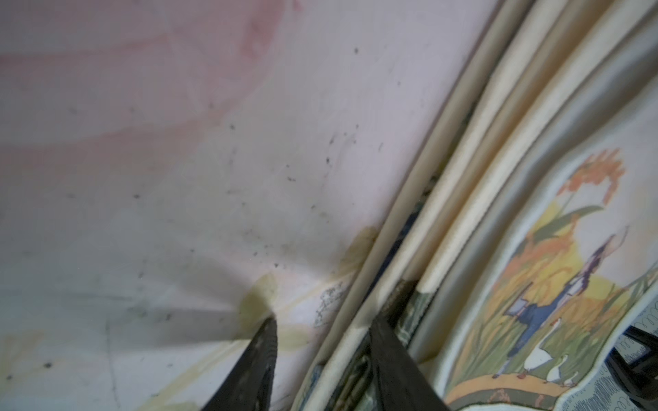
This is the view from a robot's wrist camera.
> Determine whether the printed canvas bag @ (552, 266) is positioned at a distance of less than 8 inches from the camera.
yes
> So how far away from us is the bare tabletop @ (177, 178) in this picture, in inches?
2.3 inches
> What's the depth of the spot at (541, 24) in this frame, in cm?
6.6 centimeters
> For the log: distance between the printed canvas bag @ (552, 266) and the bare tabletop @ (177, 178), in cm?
18.4 centimeters
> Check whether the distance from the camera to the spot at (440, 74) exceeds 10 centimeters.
no
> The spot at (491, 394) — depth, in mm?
196 millimeters
